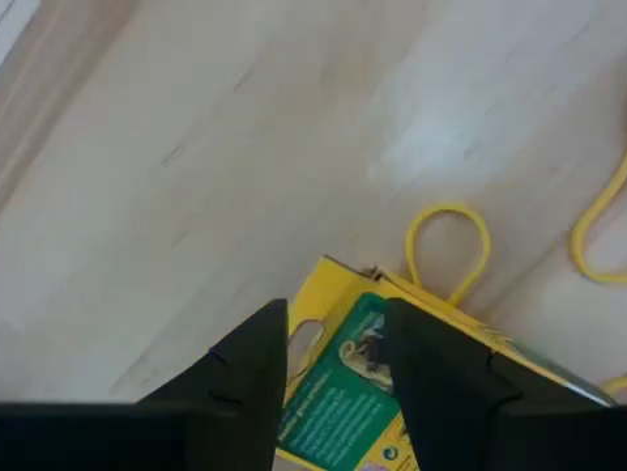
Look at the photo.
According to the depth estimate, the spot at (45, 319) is 5.2in from the camera.
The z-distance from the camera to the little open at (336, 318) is 4.6in.
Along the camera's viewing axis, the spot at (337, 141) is 4.7in out.
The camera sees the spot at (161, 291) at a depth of 5.1in.
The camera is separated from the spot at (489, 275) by 5.2in.
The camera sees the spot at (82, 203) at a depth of 4.8in.
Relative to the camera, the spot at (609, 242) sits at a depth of 5.1in.
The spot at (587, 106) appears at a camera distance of 4.7in.
